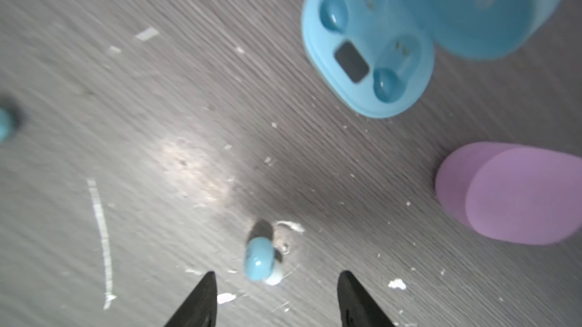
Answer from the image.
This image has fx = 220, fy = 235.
**Question:** Which thirds line would the closed pink case at pixel (521, 195) have to cross the centre of the frame to reach: right or left?
**Answer:** left

**Question:** From the viewpoint of someone looking back toward the camera, is the closed pink case at pixel (521, 195) on their left or right?
**Answer:** left

